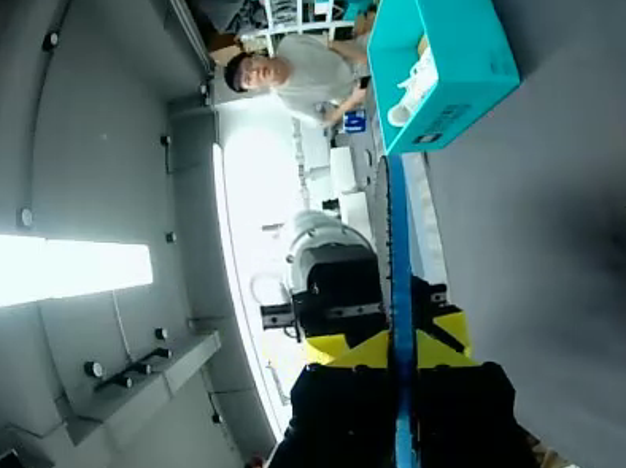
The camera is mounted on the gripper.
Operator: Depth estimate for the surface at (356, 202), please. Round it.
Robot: Estimated at 207 cm.
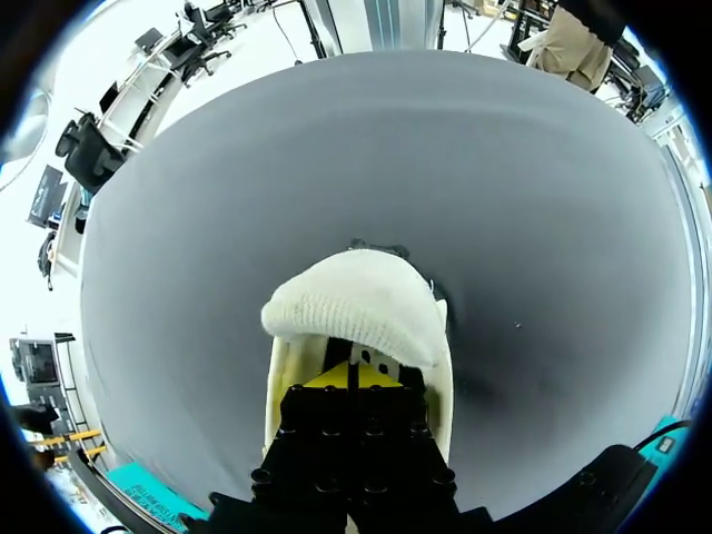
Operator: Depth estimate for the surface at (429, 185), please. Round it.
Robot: Estimated at 17 cm.
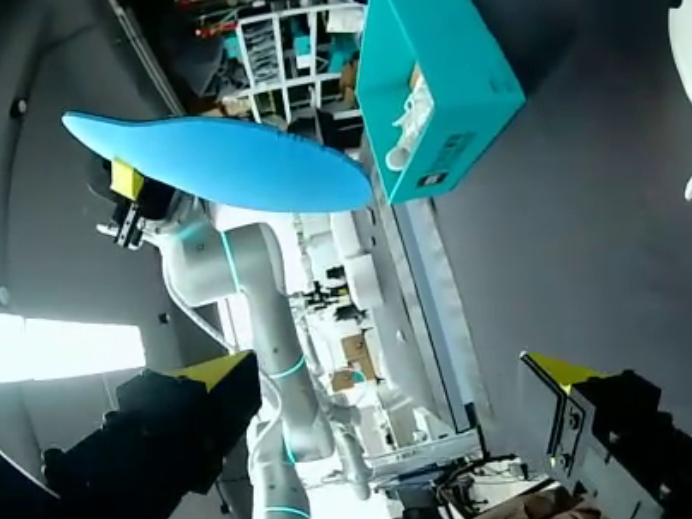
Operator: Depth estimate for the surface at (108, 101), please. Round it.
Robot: Estimated at 317 cm.
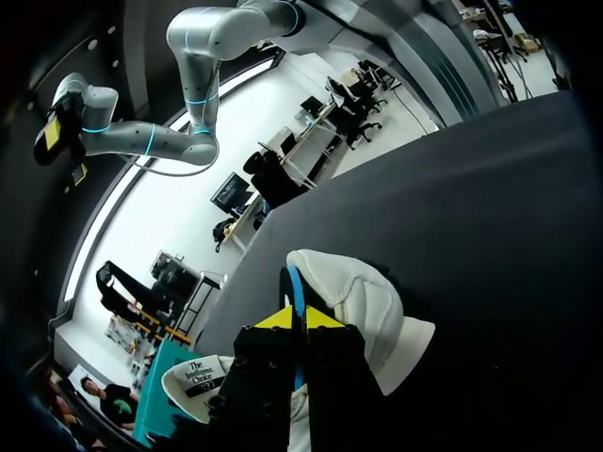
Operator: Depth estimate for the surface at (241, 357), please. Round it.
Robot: Estimated at 7 cm.
